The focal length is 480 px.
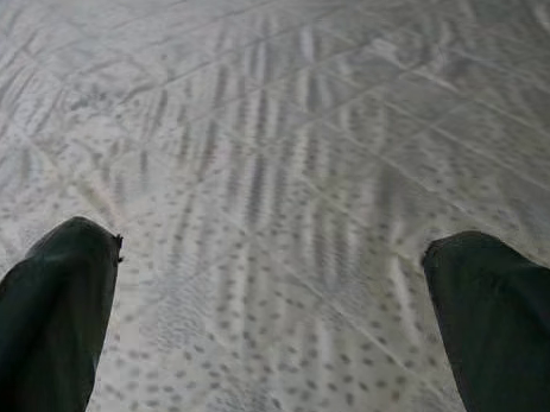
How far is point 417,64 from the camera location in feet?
2.345

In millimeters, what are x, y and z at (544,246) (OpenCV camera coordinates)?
(266, 41, 501)

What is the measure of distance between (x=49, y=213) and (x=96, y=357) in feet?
1.501

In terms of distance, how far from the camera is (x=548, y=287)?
0.077 metres

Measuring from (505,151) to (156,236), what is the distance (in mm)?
420

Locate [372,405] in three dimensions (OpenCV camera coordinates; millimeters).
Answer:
(76, 157, 379)

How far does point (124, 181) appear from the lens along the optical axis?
0.531 metres

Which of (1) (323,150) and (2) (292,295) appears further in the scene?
(1) (323,150)

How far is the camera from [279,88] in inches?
25.96

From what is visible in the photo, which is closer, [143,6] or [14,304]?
[14,304]

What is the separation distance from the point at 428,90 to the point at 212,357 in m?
0.471

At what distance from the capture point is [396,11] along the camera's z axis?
82.1cm

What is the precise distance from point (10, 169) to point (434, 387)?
0.496 m

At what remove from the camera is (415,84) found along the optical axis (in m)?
0.680

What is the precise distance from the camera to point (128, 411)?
0.362m

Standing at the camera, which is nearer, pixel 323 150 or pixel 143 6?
pixel 323 150

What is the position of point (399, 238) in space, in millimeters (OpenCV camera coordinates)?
(124, 33, 496)

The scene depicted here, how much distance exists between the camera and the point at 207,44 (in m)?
0.731

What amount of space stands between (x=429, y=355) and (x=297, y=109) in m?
0.347

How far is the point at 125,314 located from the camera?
0.419 metres

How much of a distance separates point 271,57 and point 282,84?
69 millimetres

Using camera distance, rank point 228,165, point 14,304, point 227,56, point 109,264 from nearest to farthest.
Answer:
point 14,304
point 109,264
point 228,165
point 227,56

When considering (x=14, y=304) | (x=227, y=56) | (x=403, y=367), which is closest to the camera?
(x=14, y=304)
